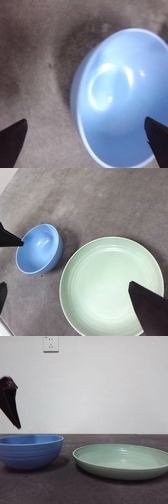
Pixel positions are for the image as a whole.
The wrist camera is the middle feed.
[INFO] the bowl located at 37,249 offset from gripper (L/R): 87 millimetres to the left
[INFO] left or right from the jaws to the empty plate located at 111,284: Right
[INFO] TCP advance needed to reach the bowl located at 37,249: 335 millimetres
